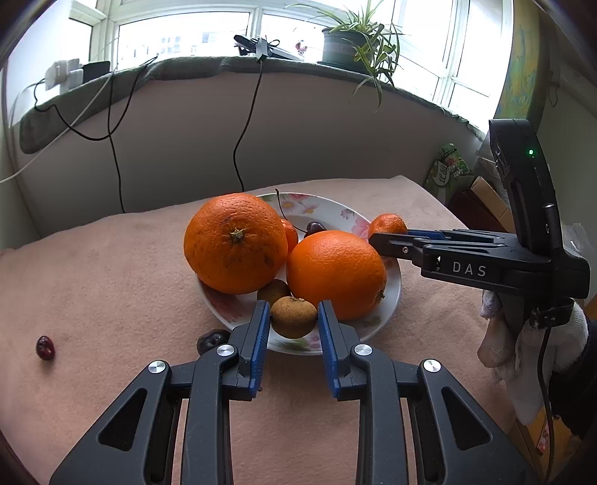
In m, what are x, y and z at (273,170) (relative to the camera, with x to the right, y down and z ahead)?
(-0.042, -0.159, 0.450)

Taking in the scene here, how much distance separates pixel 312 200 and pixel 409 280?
0.458ft

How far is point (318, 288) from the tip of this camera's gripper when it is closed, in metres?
0.02

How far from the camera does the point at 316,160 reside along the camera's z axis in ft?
1.58

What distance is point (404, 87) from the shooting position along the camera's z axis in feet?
4.05

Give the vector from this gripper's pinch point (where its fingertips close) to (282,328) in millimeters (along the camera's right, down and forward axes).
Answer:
(-6, 8, -12)

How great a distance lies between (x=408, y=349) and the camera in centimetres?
16.5

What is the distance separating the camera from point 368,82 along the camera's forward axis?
384mm

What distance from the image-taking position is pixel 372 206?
32.3 centimetres

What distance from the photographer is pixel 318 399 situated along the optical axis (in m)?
0.13

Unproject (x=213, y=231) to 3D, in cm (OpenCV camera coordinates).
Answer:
(-4.9, -1.1, 13.5)

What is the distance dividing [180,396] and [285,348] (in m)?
0.08

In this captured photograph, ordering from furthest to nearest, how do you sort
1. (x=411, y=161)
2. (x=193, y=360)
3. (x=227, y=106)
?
(x=411, y=161) > (x=227, y=106) > (x=193, y=360)

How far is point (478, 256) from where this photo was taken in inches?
3.56

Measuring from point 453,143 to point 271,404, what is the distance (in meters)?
0.97

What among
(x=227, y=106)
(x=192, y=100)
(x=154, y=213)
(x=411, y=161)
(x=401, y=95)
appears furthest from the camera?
(x=411, y=161)

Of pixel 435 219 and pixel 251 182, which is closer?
pixel 435 219

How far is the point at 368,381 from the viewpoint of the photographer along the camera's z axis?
0.206 ft

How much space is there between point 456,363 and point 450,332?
0.110ft

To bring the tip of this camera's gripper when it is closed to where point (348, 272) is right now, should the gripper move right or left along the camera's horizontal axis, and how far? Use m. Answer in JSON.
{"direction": "right", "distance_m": 0.034}

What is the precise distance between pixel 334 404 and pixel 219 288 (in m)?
0.11

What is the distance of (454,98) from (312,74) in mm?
1897

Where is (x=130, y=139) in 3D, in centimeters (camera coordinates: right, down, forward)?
(-27.2, -18.1, 27.8)

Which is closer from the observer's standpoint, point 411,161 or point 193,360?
point 193,360

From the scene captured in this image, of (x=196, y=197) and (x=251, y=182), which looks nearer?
(x=196, y=197)

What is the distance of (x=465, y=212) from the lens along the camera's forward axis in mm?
642

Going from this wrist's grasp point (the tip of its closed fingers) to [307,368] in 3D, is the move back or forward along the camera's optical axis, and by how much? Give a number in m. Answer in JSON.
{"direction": "forward", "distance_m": 0.019}
